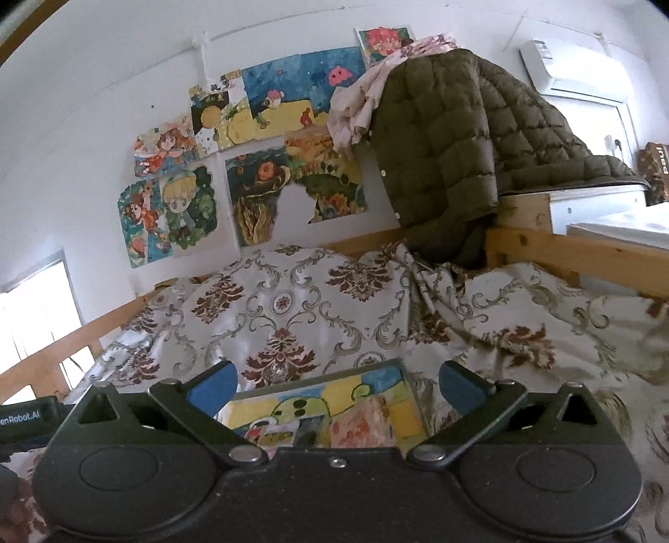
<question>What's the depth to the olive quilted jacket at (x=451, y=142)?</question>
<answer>65.2 centimeters.</answer>
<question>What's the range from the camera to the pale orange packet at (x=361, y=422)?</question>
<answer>34.7 centimeters.</answer>
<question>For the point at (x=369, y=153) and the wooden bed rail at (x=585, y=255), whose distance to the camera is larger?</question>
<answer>The point at (x=369, y=153).</answer>
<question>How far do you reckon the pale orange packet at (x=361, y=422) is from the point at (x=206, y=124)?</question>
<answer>127.1 centimeters.</answer>
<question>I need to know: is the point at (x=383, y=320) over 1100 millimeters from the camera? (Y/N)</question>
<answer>N.</answer>
